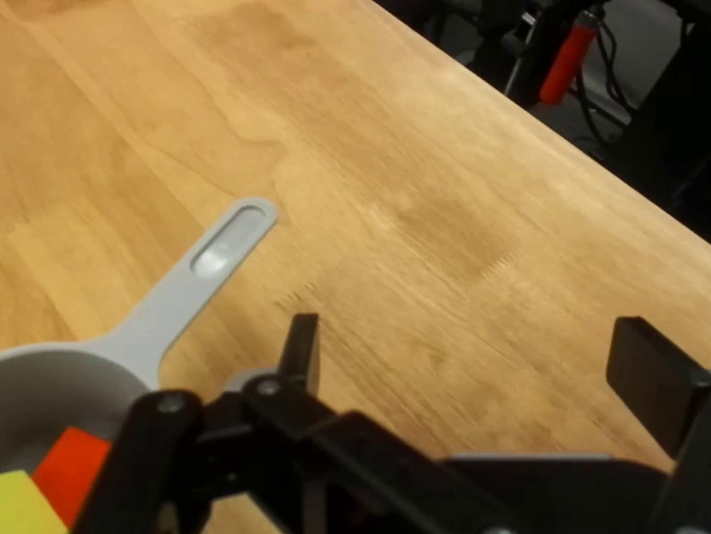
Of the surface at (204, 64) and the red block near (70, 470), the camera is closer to the red block near (70, 470).
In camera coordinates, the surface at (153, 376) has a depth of 17.2 cm.
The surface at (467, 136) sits 34.3 cm from the camera.
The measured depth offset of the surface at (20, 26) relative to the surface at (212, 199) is 6.4 cm.
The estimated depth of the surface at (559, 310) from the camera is 27.5 cm.
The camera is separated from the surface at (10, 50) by 34.1 cm.
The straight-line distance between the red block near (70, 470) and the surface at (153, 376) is 4.5 cm.
